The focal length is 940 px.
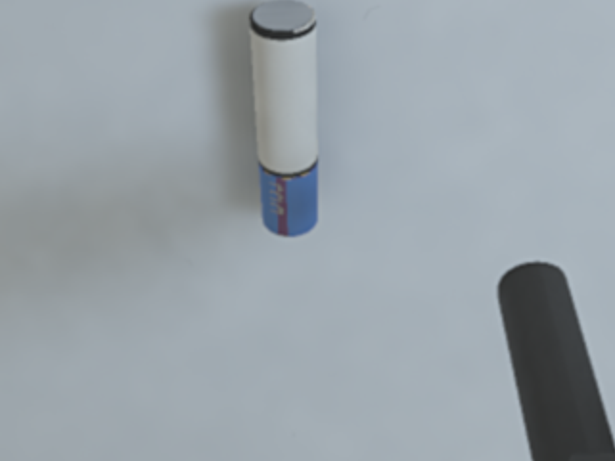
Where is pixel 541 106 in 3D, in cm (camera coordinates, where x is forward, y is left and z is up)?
(16.6, -4.1, 2.2)

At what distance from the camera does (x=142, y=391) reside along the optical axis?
21.7 cm

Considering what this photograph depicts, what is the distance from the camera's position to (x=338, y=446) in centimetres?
23.5

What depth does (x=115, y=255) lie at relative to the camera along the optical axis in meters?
0.187

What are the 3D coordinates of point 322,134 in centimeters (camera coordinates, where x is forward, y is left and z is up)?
(16.8, -0.3, 1.7)

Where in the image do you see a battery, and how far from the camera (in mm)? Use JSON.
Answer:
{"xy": [286, 113], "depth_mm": 151}

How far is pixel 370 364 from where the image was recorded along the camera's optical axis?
214mm

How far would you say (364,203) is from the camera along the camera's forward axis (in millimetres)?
180

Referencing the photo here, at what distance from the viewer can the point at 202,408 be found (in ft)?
0.730

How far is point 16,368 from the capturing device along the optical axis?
21.0 centimetres

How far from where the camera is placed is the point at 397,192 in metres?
0.178
